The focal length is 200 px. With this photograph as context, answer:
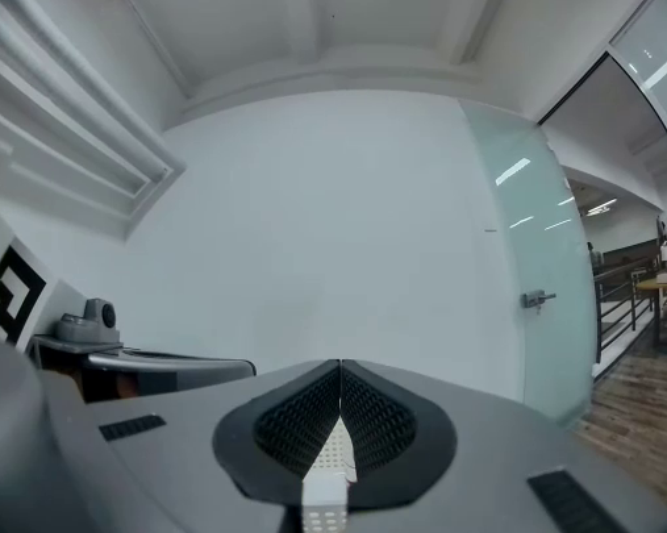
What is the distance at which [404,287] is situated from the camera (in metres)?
0.891

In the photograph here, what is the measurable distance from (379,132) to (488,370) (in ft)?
4.790

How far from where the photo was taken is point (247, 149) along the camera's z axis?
3.286ft

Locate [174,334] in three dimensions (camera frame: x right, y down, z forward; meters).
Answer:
(-0.848, 0.367, 0.882)

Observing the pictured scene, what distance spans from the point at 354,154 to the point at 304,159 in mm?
271

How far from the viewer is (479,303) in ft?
2.847

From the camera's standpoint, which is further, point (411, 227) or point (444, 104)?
point (444, 104)

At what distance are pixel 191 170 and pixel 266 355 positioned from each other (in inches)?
45.03

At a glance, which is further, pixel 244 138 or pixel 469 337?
pixel 244 138

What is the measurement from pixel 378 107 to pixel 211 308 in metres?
1.500

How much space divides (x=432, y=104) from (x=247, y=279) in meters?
1.585

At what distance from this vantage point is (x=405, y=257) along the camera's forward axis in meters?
0.908

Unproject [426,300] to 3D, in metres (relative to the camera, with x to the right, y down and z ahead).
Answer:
(0.440, 0.165, 0.880)

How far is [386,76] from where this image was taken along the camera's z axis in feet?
4.166

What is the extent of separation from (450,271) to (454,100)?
1275 millimetres

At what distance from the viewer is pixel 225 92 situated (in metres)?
1.233

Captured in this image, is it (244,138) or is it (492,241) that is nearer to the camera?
(492,241)

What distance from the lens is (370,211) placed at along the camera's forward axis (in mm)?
940

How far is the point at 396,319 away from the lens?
0.874 m

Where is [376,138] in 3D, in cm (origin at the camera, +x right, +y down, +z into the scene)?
(24.1, -72.5, 99.3)

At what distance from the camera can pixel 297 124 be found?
1.016 m
